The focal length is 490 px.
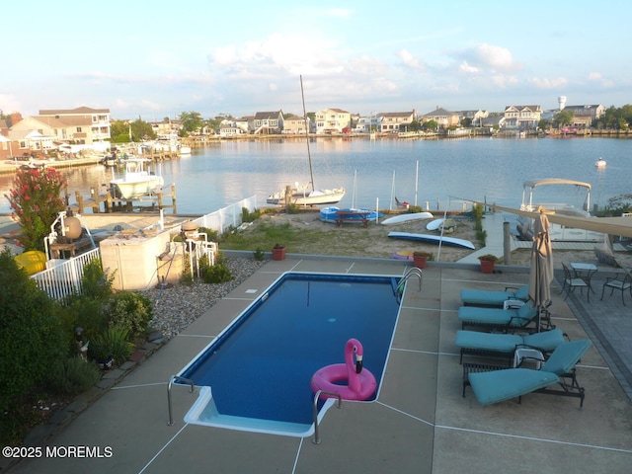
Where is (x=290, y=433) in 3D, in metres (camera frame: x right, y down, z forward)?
(-0.31, 2.38, 5.96)

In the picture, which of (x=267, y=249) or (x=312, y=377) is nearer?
(x=312, y=377)

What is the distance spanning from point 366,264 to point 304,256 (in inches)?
74.3

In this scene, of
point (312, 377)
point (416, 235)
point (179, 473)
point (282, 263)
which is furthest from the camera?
point (416, 235)

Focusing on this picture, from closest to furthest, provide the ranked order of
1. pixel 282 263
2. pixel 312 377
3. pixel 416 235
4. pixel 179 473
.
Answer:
1. pixel 179 473
2. pixel 312 377
3. pixel 282 263
4. pixel 416 235

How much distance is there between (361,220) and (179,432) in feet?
52.3

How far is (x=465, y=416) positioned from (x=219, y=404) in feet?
11.5

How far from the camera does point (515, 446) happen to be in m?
5.55

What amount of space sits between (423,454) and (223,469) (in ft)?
7.18

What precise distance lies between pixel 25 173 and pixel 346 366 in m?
12.2

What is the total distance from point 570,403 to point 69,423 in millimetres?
6466

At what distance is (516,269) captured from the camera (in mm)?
12641

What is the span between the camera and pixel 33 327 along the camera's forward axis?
17.1ft

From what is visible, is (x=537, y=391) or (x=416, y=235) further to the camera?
(x=416, y=235)

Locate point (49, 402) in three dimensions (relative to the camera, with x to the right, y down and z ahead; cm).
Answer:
(-359, 223, 663)

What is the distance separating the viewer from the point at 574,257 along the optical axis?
15.0 m

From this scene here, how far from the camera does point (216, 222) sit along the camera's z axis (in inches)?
710

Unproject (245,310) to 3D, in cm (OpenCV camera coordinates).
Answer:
(-149, 155, 1038)

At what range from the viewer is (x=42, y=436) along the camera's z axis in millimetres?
5844

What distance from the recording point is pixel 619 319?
921cm

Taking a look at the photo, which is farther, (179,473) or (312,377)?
(312,377)

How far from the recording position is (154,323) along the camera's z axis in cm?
966

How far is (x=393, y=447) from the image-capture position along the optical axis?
5.58m
